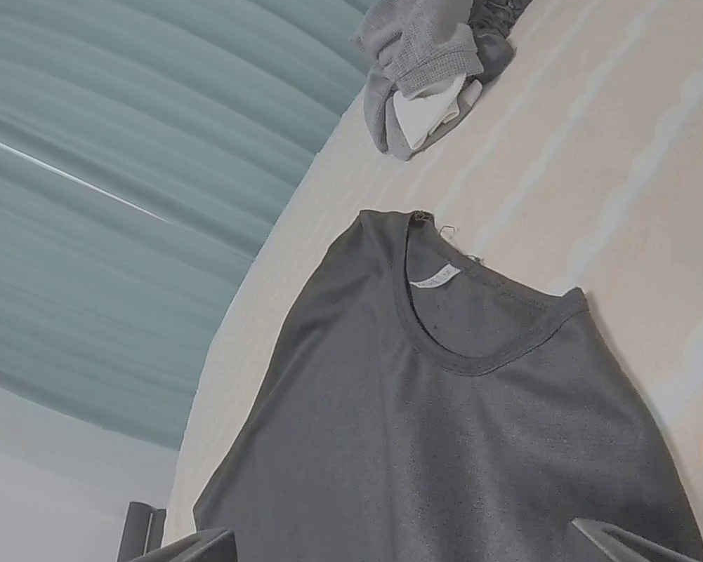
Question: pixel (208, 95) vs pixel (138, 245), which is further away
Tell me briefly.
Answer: The more distant is pixel (138, 245).

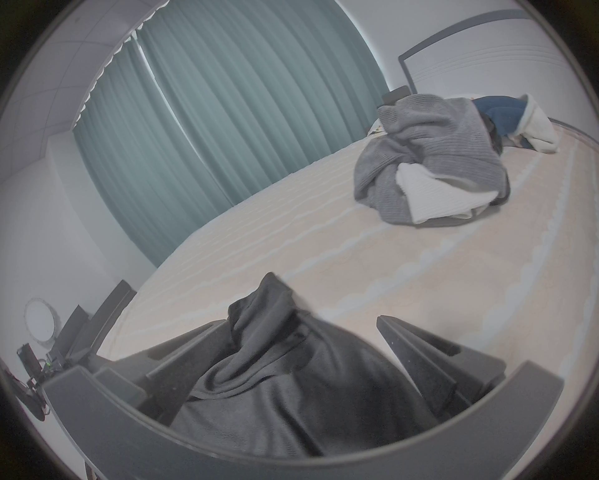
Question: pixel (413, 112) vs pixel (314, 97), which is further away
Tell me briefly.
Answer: The more distant is pixel (314, 97).

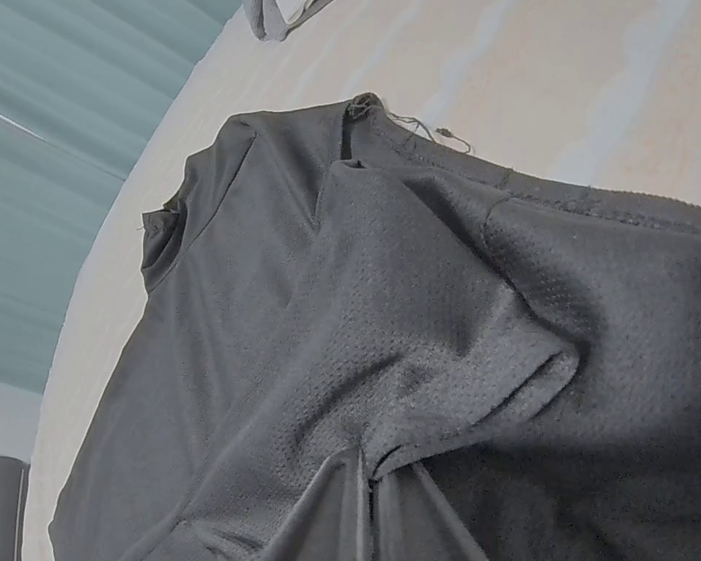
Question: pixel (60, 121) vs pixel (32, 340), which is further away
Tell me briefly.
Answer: The more distant is pixel (32, 340).

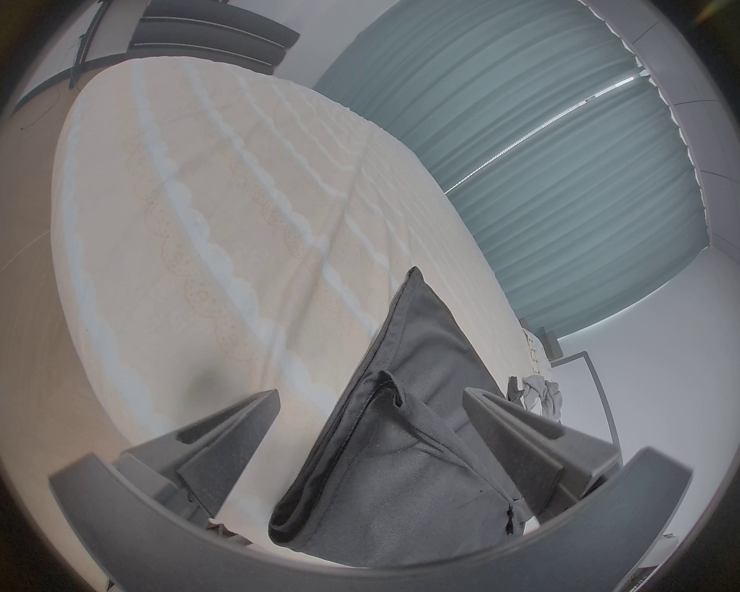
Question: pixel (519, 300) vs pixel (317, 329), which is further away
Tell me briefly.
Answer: The more distant is pixel (519, 300).

